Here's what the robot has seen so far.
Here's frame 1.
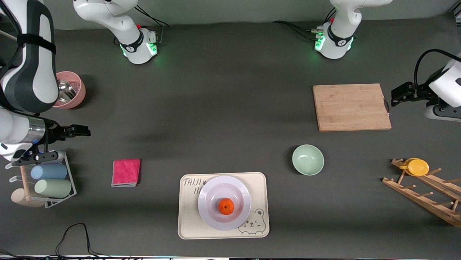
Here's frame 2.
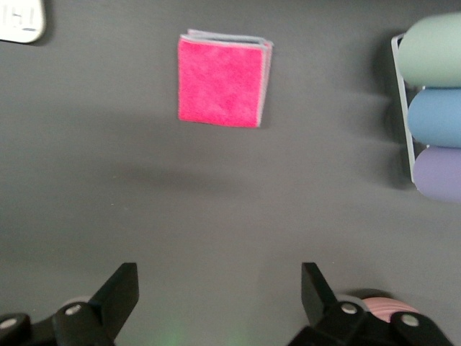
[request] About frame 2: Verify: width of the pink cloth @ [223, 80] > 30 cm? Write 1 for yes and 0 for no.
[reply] 0
